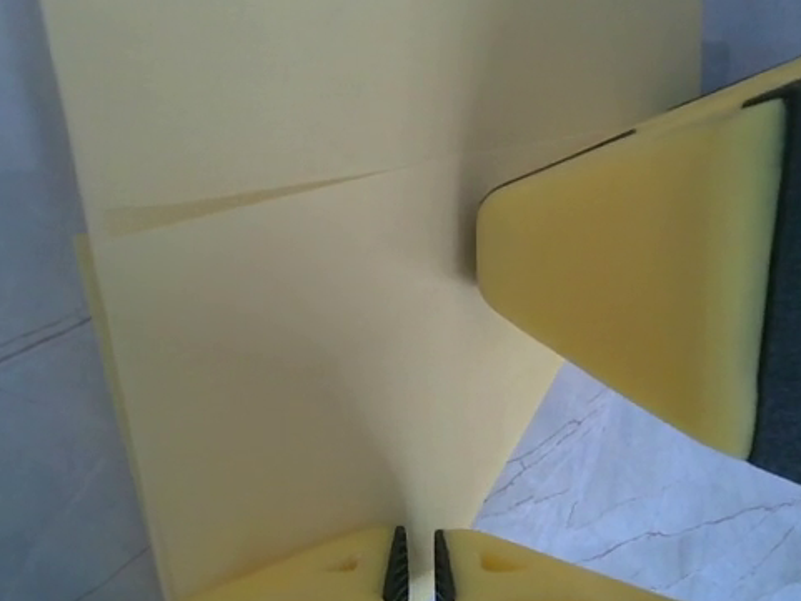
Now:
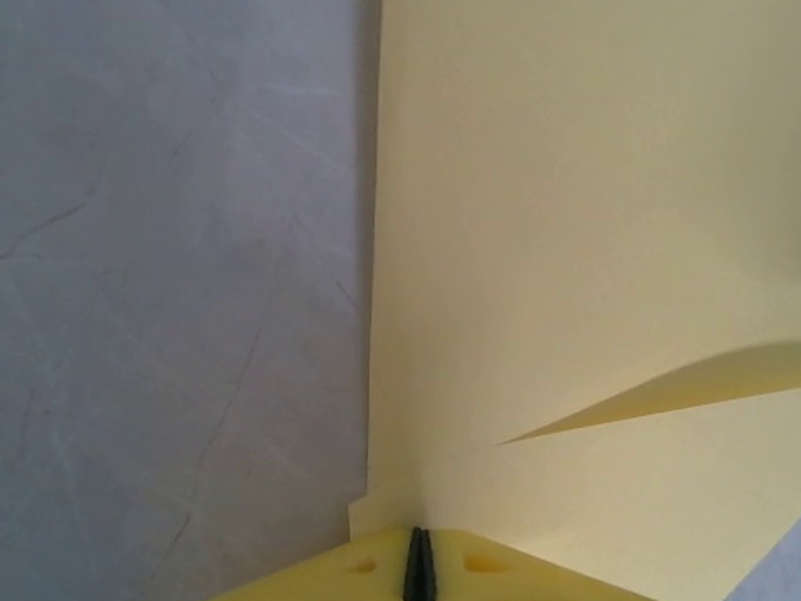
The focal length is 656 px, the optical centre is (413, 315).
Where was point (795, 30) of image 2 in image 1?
out of view
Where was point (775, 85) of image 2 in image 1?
out of view
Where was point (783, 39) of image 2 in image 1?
out of view
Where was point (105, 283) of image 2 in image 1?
out of view
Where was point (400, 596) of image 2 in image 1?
on the gripper
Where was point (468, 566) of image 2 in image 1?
on the gripper
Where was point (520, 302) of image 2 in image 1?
out of view
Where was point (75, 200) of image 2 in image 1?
out of view
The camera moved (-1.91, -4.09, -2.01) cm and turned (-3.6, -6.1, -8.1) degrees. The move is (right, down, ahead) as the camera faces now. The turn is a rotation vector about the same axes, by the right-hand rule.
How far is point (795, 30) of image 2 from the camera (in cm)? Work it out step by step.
Same point in image 1: out of view, so can't triangulate
Depth by eye ~ 9.3 cm
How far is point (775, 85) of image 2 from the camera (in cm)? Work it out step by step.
Same point in image 1: out of view, so can't triangulate
Depth by eye ~ 9.5 cm
